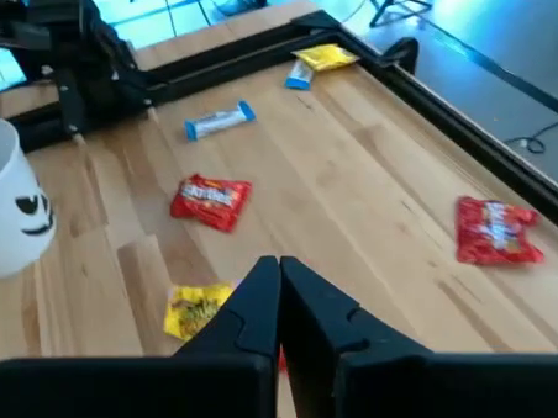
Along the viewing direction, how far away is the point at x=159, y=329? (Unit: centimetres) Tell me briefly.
From the lens, the point at x=159, y=329 is about 36.0 cm away.
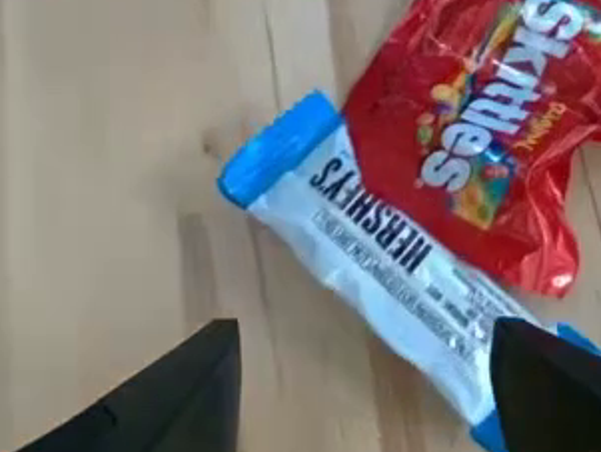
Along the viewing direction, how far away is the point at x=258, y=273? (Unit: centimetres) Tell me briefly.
From the lens, the point at x=258, y=273 is about 16.0 cm away.
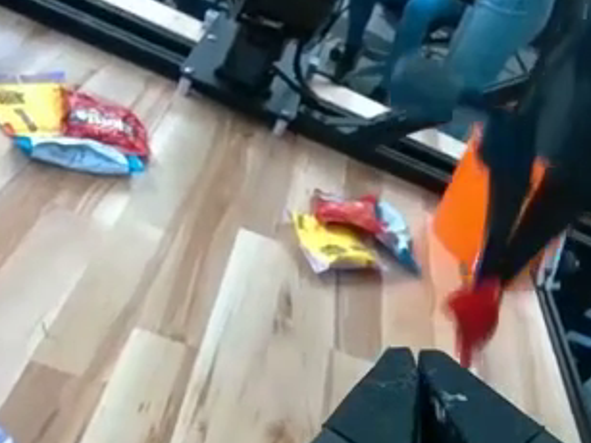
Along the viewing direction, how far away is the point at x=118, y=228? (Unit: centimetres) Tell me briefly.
From the lens, the point at x=118, y=228 is about 47.8 cm away.
